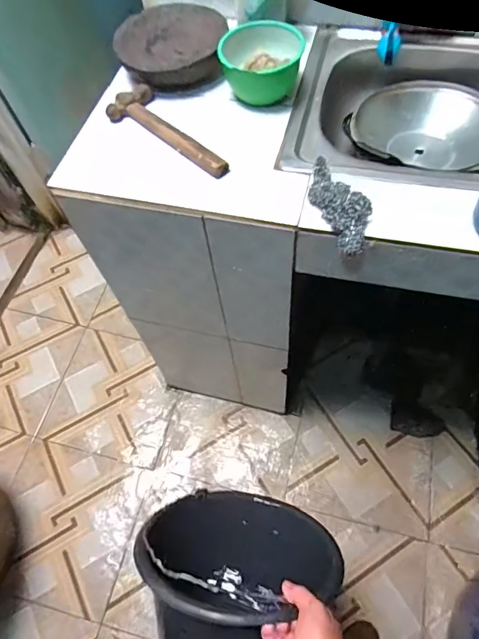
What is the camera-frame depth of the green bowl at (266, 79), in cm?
72.2
